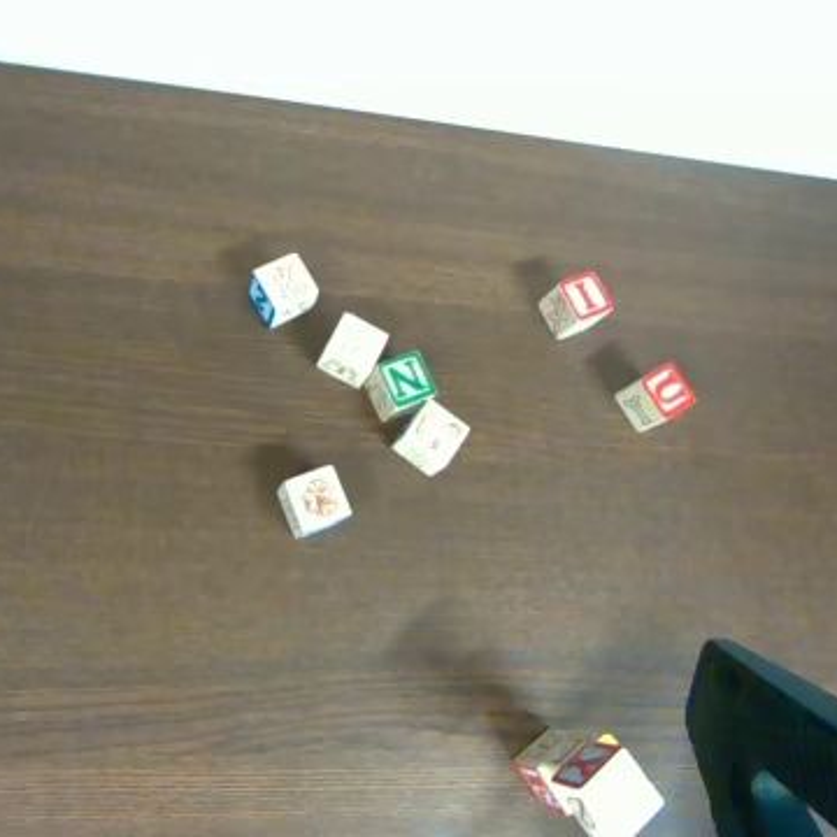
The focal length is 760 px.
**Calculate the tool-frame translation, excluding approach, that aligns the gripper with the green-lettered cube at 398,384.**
43 mm right and 107 mm down

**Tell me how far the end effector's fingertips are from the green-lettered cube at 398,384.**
about 361 mm

